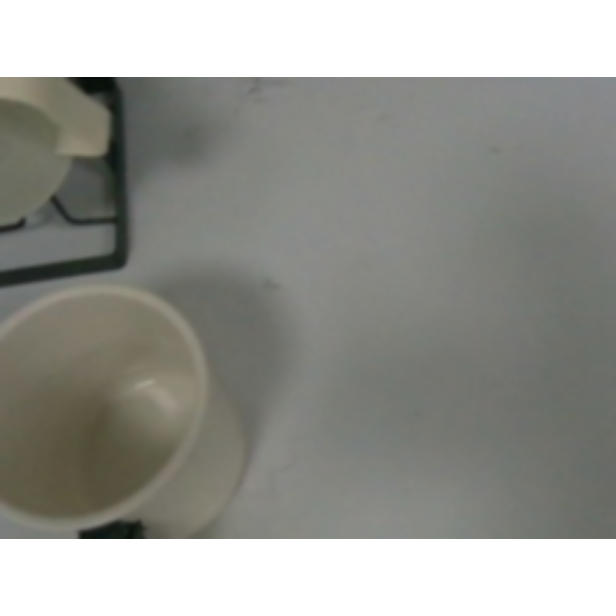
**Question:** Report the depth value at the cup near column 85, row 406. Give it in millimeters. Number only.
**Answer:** 326

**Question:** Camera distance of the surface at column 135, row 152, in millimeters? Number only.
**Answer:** 411

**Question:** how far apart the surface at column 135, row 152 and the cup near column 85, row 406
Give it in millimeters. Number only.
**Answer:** 160

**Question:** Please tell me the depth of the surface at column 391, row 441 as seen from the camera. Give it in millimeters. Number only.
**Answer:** 314

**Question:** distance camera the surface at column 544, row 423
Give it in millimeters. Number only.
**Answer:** 309

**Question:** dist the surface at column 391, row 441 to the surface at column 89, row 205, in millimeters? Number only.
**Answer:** 210

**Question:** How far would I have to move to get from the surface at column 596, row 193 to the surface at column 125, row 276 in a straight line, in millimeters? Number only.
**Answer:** 253

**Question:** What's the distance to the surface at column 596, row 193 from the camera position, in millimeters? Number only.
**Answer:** 363

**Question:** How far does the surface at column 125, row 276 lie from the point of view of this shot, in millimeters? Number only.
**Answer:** 374

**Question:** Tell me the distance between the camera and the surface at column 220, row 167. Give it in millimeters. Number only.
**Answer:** 398

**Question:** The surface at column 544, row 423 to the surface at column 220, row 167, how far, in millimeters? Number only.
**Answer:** 224

